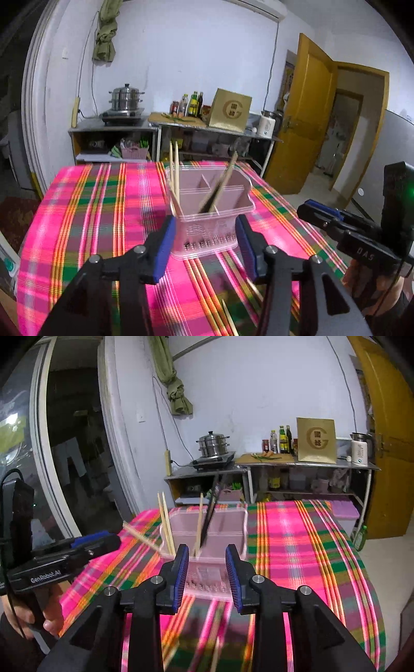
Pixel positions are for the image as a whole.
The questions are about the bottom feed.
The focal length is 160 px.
In camera coordinates, the point at x=161, y=397 has a depth of 1.2 m.
The range from the camera to the point at x=129, y=504 is 1.3 m.
In the real scene, the point at x=129, y=504 and the point at x=282, y=468 are separated by 1.4 m, point to point.
Looking at the point at x=162, y=414 and the point at x=112, y=496, what sits nearer the lens is the point at x=162, y=414.
The camera's distance to the point at x=82, y=591 comes out to 0.3 m.
Measured point to point, the point at x=196, y=636 and the point at x=161, y=397 are 1.7 m apart.
Relative to the camera, the point at x=196, y=636 sits at a depth of 0.2 m.
